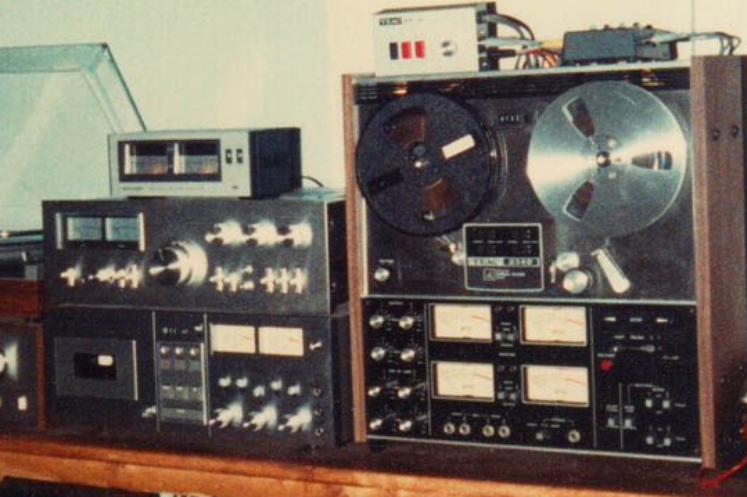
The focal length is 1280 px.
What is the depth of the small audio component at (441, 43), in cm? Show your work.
Endpoints: (372, 43), (495, 35)
Actual span ≈ 19.3 cm
Span in the image = √((495 − 372)² + (43 − 35)²) = 123 px
Distance = focal length × actual span ÷ span in the image = 1280 × 19.3 ÷ 123 = 200.8 cm
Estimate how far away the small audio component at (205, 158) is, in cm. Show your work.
Endpoints: (107, 168), (301, 162)
Actual span ≈ 33.3 cm
Span in the image = √((301 − 107)² + (168 − 162)²) = 194 px
Distance = focal length × actual span ÷ span in the image = 1280 × 33.3 ÷ 194 = 219.7 cm
